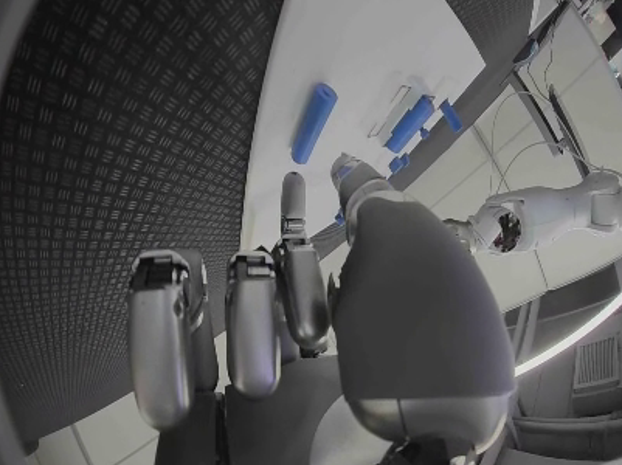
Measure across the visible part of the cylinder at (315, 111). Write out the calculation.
True span ≈ 5.0 cm
Opposite edges: (293, 160), (328, 85)
Span in pixels = √((328 − 293)² + (160 − 85)²) = 83 px
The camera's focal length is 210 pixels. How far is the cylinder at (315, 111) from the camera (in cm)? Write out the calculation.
Distance = focal length × true span ÷ span in pixels = 210 × 5.0 ÷ 83 = 12.7 cm
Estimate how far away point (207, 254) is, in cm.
19.3
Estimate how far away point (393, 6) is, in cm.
9.4
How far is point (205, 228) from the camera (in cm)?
16.0
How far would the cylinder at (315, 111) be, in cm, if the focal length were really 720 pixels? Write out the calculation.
Distance = focal length × true span ÷ span in pixels = 720 × 5.0 ÷ 83 = 43.4 cm
